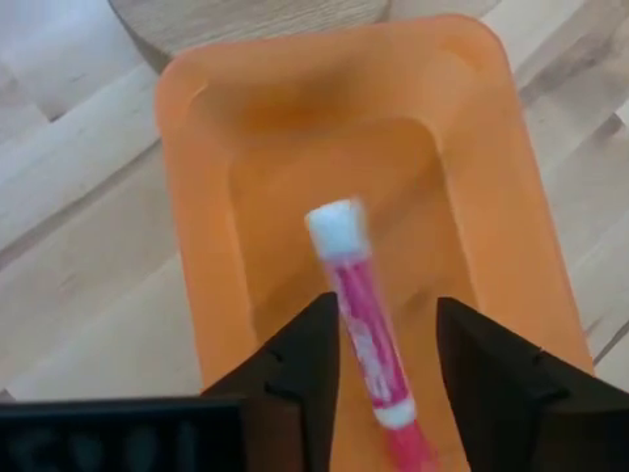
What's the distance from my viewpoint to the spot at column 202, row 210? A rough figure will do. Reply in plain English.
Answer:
About 0.18 metres.
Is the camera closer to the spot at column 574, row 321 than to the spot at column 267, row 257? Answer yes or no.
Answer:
Yes
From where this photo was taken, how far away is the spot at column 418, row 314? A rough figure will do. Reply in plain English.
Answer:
It's 0.20 metres away.
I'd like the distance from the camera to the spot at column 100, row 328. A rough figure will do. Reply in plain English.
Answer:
Its depth is about 0.20 metres.
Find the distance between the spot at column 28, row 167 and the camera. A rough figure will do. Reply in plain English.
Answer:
Estimated at 0.21 metres.
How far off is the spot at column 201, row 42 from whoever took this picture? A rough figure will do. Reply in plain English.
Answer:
The depth is 0.19 metres.
